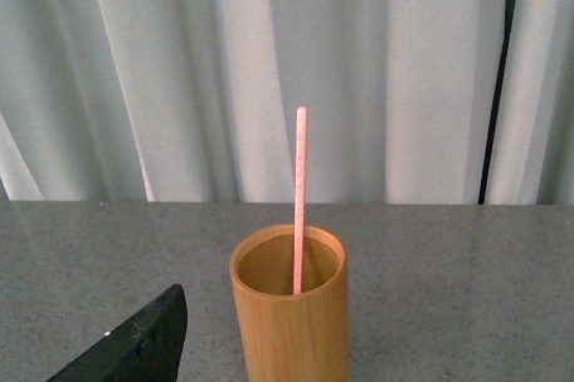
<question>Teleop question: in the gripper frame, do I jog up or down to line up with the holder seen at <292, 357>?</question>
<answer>down</answer>
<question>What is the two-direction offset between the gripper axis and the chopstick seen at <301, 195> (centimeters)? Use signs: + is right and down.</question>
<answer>[-3.9, 12.1]</answer>
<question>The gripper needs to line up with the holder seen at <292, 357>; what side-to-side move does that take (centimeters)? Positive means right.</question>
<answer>-4.2</answer>
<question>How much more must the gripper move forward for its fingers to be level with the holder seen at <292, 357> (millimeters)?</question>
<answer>160</answer>
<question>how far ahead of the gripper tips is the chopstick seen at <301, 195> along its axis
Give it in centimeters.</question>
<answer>24.2</answer>
